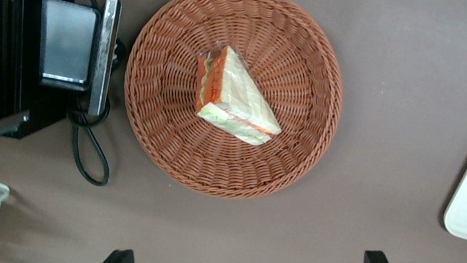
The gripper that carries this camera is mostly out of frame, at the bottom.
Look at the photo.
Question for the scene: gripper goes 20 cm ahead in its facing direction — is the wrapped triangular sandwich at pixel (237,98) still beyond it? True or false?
True.
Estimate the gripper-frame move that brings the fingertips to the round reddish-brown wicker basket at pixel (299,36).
Right: 3.8 cm, up: 11.8 cm, forward: 38.2 cm.
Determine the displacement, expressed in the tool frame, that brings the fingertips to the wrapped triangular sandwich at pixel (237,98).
Left: 4.0 cm, up: 4.0 cm, forward: 32.2 cm.
